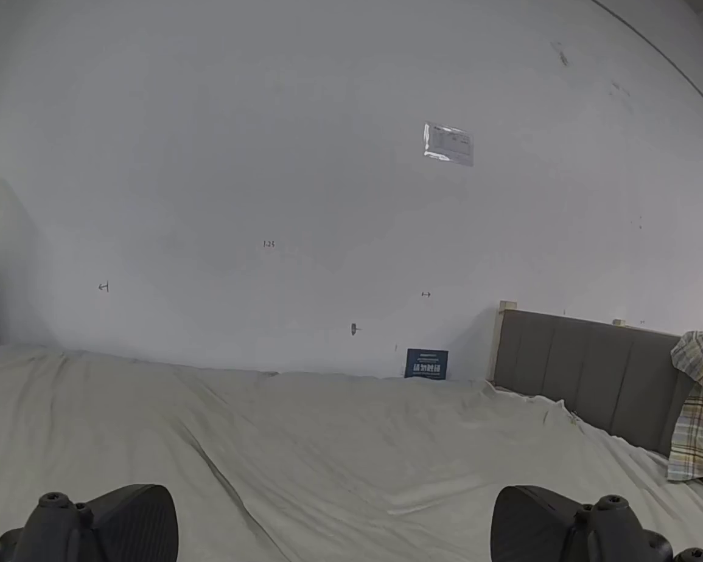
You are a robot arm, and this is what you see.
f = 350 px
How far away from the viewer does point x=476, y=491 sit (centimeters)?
It's roughly 47.9 cm from the lens.
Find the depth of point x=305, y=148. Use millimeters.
Roughly 1247 mm.
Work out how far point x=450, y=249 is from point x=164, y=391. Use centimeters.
It comes to 112.2 cm.
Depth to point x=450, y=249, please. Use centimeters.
It's roughly 134.2 cm from the lens.
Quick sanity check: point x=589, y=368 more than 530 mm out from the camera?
yes
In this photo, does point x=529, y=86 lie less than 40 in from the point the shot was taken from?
no
